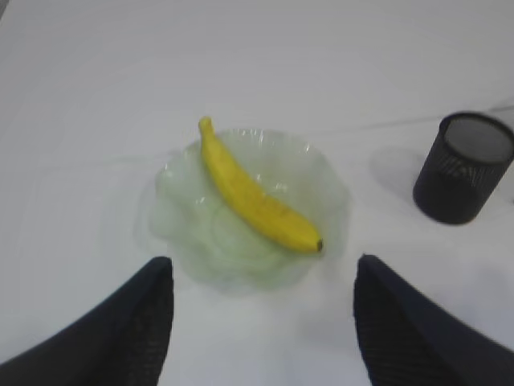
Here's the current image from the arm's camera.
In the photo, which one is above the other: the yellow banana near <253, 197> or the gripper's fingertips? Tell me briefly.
In the photo, the yellow banana near <253, 197> is above the gripper's fingertips.
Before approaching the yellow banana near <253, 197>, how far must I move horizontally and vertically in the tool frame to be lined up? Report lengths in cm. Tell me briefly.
Move the gripper 0.9 cm left and 11.2 cm down.
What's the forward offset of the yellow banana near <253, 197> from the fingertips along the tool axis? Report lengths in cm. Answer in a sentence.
Only counting the approach direction, the yellow banana near <253, 197> is forward of the fingertip plane by 32.1 cm.
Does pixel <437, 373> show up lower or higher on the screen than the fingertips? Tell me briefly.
In the picture, pixel <437, 373> appears lower than the fingertips.
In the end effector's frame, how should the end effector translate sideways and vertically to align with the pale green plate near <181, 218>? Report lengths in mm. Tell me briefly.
Shift 92 mm left and 132 mm down.
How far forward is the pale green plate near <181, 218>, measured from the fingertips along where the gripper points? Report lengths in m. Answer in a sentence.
The forward offset of the pale green plate near <181, 218> from the gripper's fingertips along the gripper's pointing direction is 0.306 m.
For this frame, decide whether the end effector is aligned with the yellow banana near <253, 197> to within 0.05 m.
No
